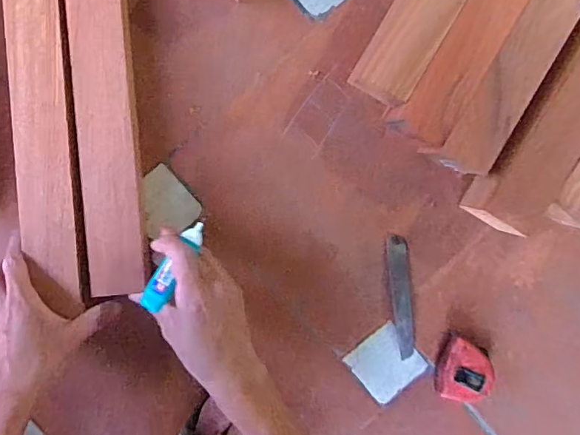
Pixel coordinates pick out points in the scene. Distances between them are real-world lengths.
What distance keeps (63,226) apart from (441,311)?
0.426m

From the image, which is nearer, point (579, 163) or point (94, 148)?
point (94, 148)

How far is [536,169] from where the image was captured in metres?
0.546

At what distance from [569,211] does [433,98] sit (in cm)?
18.4

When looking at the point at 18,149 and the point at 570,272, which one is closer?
the point at 18,149

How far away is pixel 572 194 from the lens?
0.554m

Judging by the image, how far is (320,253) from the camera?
22.58 inches

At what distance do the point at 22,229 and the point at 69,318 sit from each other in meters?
0.101

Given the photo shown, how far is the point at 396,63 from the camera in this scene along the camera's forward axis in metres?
0.508

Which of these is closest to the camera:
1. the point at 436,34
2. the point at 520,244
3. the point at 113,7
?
the point at 113,7

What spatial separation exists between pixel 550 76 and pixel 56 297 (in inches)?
21.77

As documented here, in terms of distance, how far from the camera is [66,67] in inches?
17.53

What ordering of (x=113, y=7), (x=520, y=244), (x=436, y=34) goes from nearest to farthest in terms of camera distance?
(x=113, y=7), (x=436, y=34), (x=520, y=244)

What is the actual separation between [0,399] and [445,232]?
0.481 m

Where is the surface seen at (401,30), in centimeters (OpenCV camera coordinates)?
(11.2, -19.5, 50.6)

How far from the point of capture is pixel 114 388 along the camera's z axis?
1.840ft

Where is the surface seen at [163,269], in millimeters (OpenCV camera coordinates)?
(-122, 48, 457)

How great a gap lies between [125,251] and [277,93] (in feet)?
0.785

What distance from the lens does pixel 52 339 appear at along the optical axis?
446 millimetres

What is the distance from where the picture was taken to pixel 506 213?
551 mm

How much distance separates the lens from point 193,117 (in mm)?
526

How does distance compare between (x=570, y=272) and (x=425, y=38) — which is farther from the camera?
(x=570, y=272)

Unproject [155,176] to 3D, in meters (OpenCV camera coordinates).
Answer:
(-0.152, -0.047, 0.529)
